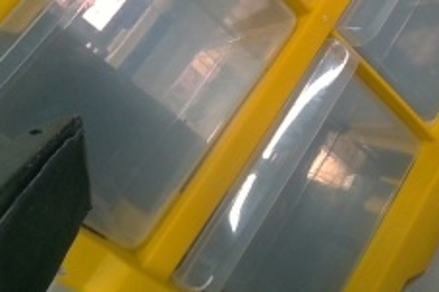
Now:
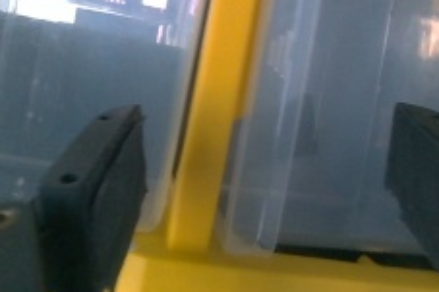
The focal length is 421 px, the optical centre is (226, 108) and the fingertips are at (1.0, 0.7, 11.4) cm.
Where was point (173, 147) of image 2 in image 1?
[171, 194]
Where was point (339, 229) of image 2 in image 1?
out of view
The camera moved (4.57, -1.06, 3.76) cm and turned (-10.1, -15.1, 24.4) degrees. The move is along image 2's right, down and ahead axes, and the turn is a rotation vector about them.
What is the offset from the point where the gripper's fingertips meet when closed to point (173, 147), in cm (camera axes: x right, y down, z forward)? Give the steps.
In image 1: (171, 194)
Lens distortion: small
With the camera's turn undone = (171, 194) rotated by (10.1, 15.1, -24.4) degrees = (304, 112)
Parallax in x = 304 − 173 = 131 px
Pixels from centre = 304 − 226 = 78 px
Depth = (focal length × move right − pixels from centre × move ahead) ÷ parallax = (421 × 4.57 − 78 × 3.76) ÷ 131 = (1923.97 − 293.28) ÷ 131 = 1630.69 ÷ 131 = 12.4 cm
Right of the camera = (x − centre x) × depth ÷ focal length = (173 − 226) × 12.4 ÷ 421 = -1.6 cm
Down from the camera = (y − centre y) × depth ÷ focal length = (147 − 108) × 12.4 ÷ 421 = 1.1 cm
Offset = (right, down, depth) − fingertips = (-1.6, 1.1, 12.4) − (1.0, 0.7, 11.4) = (-2.6, 0.4, 1.0) cm
Between the fingers? maybe
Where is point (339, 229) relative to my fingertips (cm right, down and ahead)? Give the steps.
In image 1: out of view, so can't triangulate
Estimated depth ≈ 13.2 cm
Right of the camera = (x − centre x) × depth ÷ focal length = (339 − 226) × 13.2 ÷ 421 = 3.5 cm
Down from the camera = (y − centre y) × depth ÷ focal length = (229 − 108) × 13.2 ÷ 421 = 3.8 cm
Offset = (right, down, depth) − fingertips = (3.5, 3.8, 13.2) − (1.0, 0.7, 11.4) = (2.5, 3.1, 1.8) cm
Between the fingers? no
